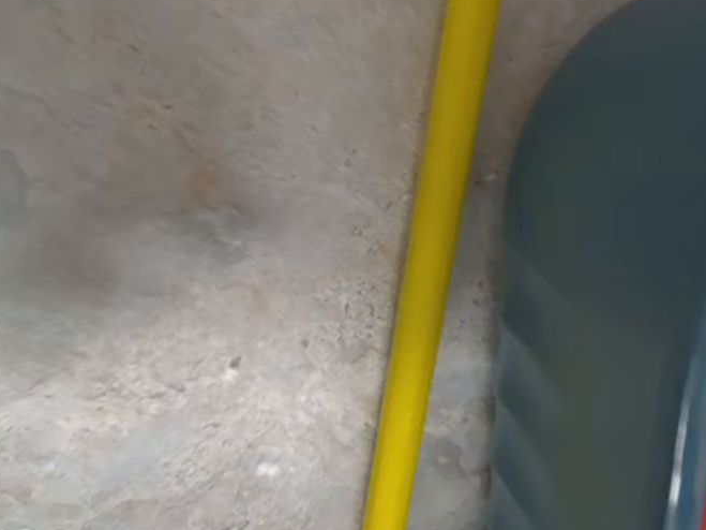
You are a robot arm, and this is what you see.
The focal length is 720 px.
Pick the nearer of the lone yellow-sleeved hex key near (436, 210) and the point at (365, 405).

lone yellow-sleeved hex key near (436, 210)

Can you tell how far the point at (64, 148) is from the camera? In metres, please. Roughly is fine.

0.11

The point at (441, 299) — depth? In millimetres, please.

139

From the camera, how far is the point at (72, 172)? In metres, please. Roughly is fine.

0.12

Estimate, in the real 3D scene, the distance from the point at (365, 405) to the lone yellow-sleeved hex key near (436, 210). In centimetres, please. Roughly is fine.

4

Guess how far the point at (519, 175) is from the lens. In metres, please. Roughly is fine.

0.13

